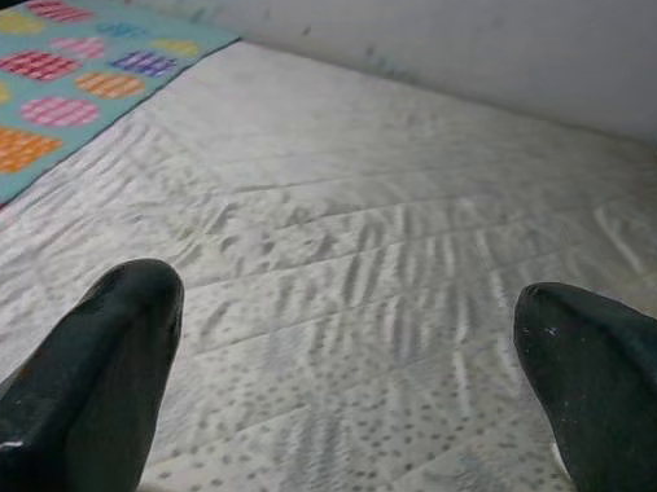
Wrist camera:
Input: Compute the norm of the vector from pixel x=21, y=158 to pixel x=627, y=455. Answer in mm. Answer in a sentence.
Output: The distance of pixel x=21, y=158 from pixel x=627, y=455 is about 844 mm.
Input: Does pixel x=578, y=188 fall at a range of less than 1700 mm from the camera? Write 1 for yes and 0 for no.
Output: 1
Input: Camera distance of pixel x=627, y=455? Answer in mm. Answer in a sentence.
Output: In camera coordinates, pixel x=627, y=455 has a depth of 69 mm.
